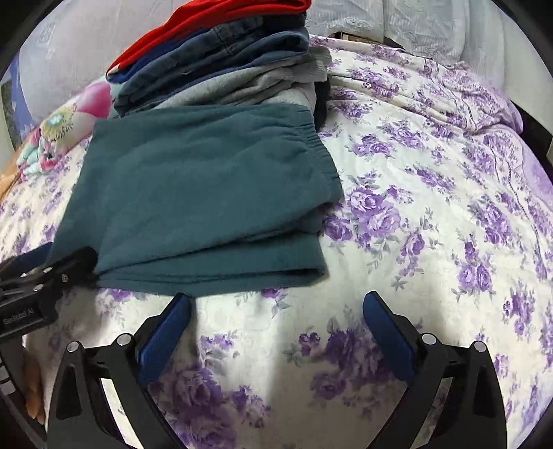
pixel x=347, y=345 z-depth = 8.7 cm.
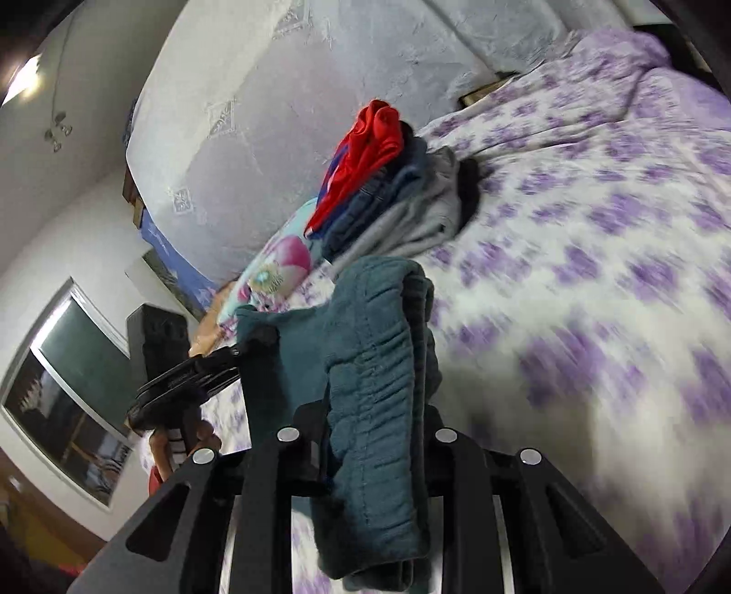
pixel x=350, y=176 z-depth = 35.1 cm.
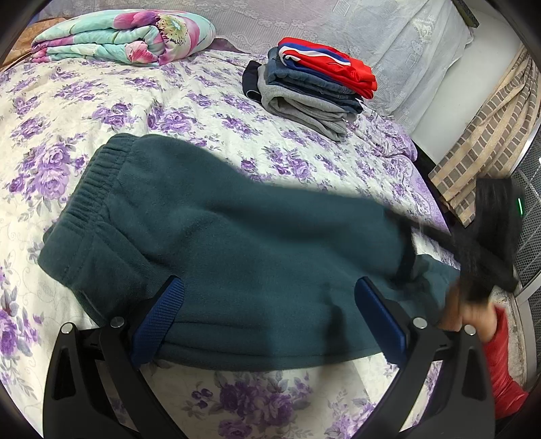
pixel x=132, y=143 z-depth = 9.5 cm.
